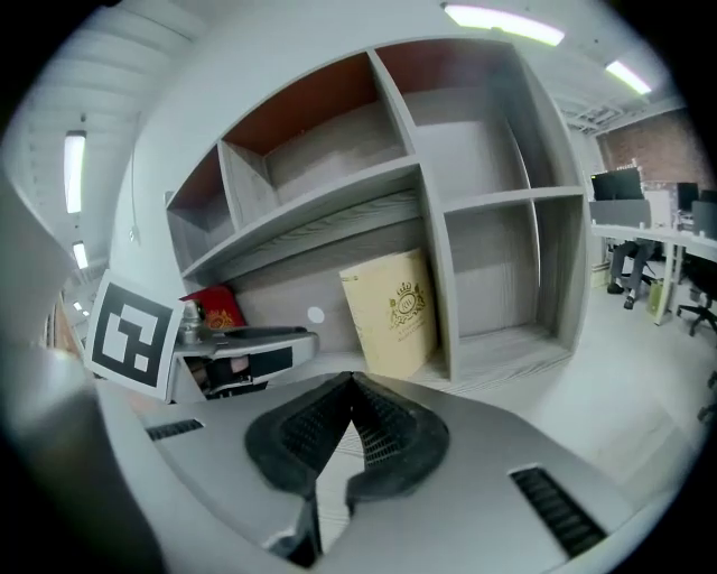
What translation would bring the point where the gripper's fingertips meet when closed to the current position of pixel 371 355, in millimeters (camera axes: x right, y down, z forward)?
(28, 55, 151)

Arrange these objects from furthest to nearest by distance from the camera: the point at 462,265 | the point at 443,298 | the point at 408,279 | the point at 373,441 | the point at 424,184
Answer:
the point at 462,265 → the point at 408,279 → the point at 443,298 → the point at 424,184 → the point at 373,441

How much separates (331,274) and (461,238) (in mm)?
283

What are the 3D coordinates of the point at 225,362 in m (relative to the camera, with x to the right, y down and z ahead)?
(-0.100, 0.057, 0.103)

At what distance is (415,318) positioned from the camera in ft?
0.92

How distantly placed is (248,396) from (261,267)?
0.42 meters

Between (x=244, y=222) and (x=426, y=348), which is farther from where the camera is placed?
(x=426, y=348)

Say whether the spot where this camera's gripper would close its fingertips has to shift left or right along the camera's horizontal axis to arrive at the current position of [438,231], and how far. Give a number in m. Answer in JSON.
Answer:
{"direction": "right", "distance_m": 0.101}

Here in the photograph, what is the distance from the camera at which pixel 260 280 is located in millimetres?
435

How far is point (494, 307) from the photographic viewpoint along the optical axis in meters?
0.31

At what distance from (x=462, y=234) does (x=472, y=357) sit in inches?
9.35

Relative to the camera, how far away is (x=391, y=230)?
0.32 m

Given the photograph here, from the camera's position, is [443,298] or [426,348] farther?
[426,348]

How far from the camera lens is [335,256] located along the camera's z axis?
36.4cm

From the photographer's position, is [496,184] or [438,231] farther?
[496,184]

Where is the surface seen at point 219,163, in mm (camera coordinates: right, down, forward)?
(-310, -278, 261)

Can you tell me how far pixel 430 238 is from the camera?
23.8 cm

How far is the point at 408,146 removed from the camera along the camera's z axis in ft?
0.59

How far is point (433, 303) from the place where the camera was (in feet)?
1.02

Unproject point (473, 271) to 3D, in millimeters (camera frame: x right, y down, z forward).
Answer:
(231, -32, 302)

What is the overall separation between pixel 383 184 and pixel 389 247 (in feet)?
0.44

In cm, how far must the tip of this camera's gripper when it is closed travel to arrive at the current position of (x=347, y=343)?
33.4

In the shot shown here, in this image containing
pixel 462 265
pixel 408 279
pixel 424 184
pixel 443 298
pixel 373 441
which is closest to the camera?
pixel 373 441

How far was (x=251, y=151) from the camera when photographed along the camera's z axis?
276mm

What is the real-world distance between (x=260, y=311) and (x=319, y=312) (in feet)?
0.67

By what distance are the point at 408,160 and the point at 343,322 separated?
353 mm

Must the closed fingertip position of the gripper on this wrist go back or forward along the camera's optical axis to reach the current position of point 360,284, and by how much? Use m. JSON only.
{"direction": "forward", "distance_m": 0.112}
